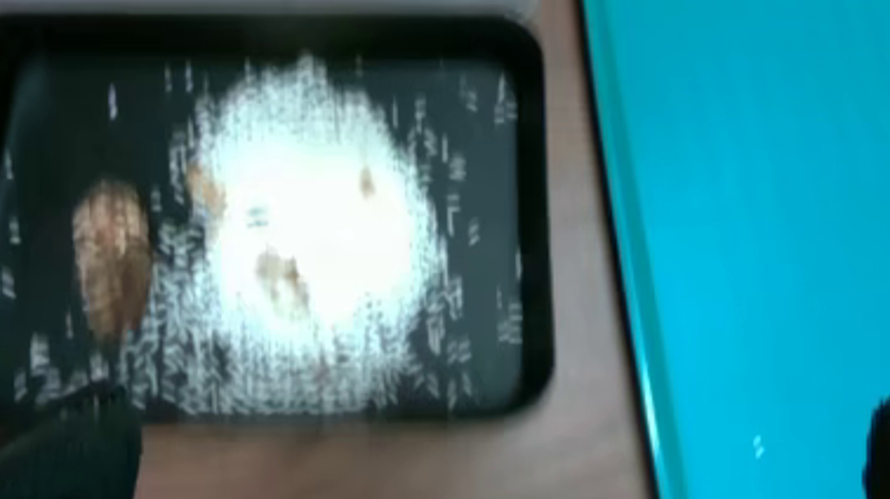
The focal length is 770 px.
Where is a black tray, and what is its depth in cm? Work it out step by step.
Pixel: (71, 92)
Edges: (208, 18), (212, 418)
Size in pixels = √((212 − 208)² + (418 − 18)²) = 400 px
Physical size ≈ 18.4 cm
Distance = focal length × physical size / size in pixels = 770 × 18.4 / 400 = 35.4 cm
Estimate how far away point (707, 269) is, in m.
0.366
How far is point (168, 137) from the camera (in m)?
0.370
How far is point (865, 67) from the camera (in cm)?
40.9
